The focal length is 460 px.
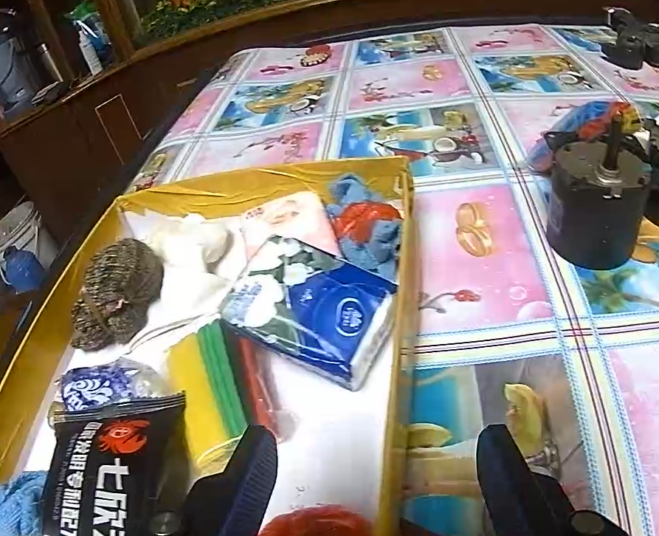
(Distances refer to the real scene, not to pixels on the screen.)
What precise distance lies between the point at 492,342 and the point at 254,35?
1.289 meters

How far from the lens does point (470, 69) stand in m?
0.463

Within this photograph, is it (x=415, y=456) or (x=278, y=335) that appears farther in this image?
(x=278, y=335)

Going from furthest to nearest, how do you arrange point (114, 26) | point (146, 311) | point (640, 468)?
point (114, 26)
point (146, 311)
point (640, 468)

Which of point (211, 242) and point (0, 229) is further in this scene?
point (0, 229)

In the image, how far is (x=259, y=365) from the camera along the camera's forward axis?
0.739 feet

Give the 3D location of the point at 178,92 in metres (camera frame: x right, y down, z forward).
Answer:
(-0.495, -0.575, 1.353)

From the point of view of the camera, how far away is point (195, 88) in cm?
60.3

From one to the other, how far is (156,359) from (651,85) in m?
0.543

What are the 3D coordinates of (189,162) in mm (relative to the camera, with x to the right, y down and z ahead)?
(-138, -104, 424)

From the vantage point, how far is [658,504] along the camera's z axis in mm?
128

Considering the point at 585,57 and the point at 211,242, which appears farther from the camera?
the point at 585,57

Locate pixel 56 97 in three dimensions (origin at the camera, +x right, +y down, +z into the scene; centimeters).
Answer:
(-91.0, -58.1, 124.0)

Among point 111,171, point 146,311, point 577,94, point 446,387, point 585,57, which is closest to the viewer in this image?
point 446,387

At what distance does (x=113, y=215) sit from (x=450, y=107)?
0.306 meters

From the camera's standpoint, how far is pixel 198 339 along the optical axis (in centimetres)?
23.0

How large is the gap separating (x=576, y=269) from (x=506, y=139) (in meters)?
0.151

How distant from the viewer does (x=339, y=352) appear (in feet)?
0.642

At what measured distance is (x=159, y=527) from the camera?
2.79 inches

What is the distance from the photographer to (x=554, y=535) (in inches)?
2.37

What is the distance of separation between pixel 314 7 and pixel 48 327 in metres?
1.201

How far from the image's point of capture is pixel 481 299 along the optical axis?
9.00 inches

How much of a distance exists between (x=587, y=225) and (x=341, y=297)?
0.133 meters
